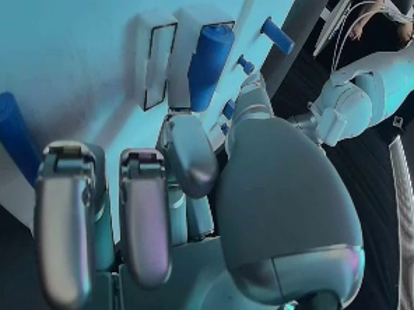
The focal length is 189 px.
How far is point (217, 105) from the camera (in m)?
0.273
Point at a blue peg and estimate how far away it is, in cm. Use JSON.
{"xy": [210, 63], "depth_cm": 13.0}
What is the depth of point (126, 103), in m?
0.128
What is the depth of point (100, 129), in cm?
11.9
